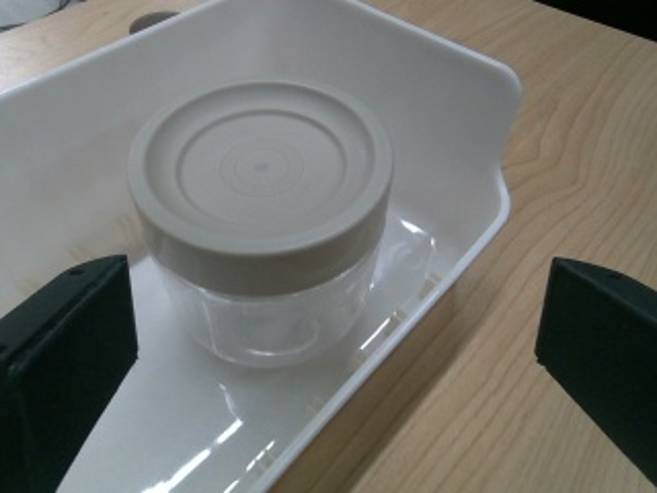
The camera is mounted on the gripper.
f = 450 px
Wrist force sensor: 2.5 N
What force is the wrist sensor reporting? The wrist sensor is reporting a force of 2.5 N.
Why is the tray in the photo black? It isn't black; it's white.
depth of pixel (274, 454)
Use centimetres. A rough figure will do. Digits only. 17
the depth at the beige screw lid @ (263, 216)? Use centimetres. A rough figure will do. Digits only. 12
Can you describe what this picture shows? A clear jar with a grey-beige lid sits in a white plastic tray on a wood-grain table, with two dark gripper fingers at the sides of the view.
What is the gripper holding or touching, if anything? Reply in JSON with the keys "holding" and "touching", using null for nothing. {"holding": null, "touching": null}
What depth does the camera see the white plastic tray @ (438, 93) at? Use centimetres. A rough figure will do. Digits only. 18
